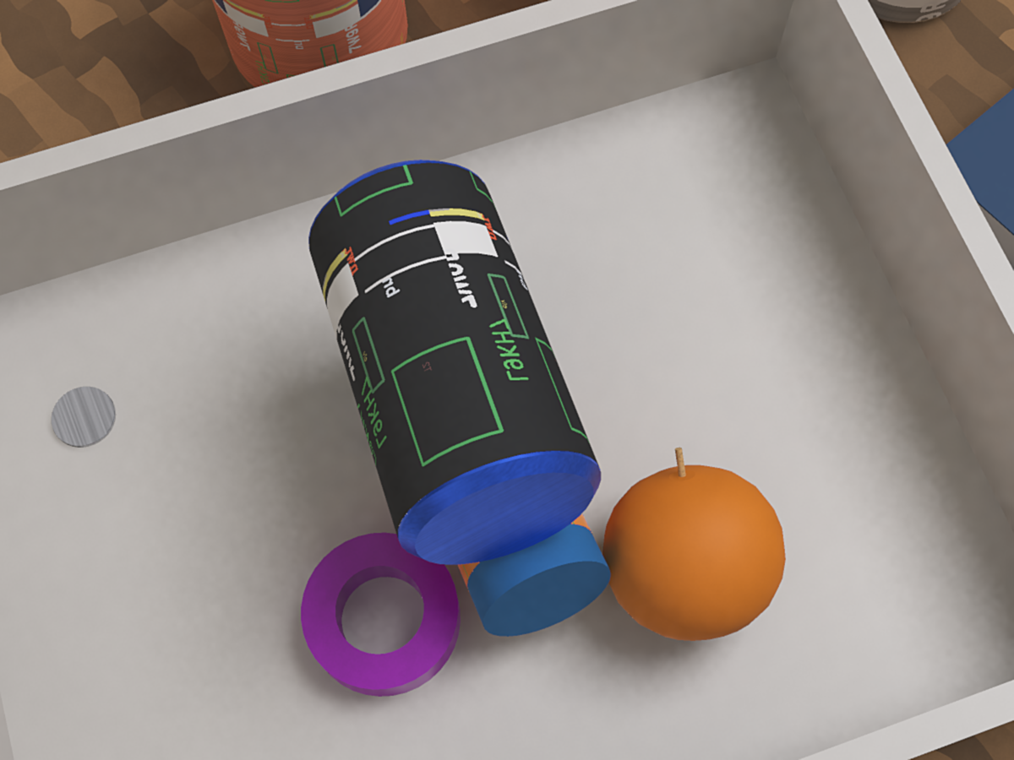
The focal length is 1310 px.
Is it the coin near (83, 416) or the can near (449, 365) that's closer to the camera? the can
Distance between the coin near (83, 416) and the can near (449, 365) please 196 mm
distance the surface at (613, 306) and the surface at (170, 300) 182 mm
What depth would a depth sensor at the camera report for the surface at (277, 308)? 536 mm
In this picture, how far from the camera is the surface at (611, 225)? 548 mm
